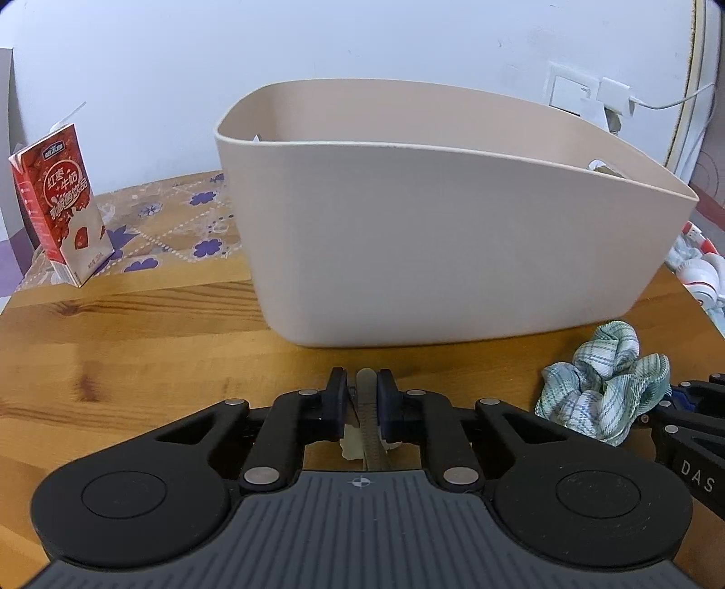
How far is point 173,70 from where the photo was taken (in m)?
0.298

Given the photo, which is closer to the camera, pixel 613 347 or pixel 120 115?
pixel 613 347

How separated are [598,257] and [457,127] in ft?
0.660

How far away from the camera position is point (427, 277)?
5.32 inches

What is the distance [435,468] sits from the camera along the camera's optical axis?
0.203 ft

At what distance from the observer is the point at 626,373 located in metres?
0.126

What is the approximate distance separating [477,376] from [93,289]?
30.1cm

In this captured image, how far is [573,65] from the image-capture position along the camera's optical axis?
34.1 centimetres

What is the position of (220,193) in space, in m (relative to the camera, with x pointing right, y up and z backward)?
(-0.155, 0.112, -0.339)

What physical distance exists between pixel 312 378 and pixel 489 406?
0.108 metres

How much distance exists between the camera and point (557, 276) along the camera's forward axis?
0.144 meters

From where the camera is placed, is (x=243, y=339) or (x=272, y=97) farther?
(x=272, y=97)

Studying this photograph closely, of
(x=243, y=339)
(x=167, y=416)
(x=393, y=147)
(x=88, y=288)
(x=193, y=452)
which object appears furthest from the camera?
(x=88, y=288)

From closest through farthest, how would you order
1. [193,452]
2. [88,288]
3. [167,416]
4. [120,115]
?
[193,452], [167,416], [88,288], [120,115]

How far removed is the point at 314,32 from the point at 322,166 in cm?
34.0

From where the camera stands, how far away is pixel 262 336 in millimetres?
196

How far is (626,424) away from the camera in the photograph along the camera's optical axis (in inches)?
4.11

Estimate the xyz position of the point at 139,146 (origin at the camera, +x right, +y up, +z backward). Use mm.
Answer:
(-300, 201, -352)

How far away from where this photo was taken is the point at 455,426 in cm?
8.0

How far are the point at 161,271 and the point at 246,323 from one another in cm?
10.3

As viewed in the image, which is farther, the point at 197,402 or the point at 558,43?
the point at 558,43

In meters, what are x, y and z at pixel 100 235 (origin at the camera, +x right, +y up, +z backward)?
(-0.237, 0.054, -0.237)

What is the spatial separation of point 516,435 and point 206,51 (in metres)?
0.452
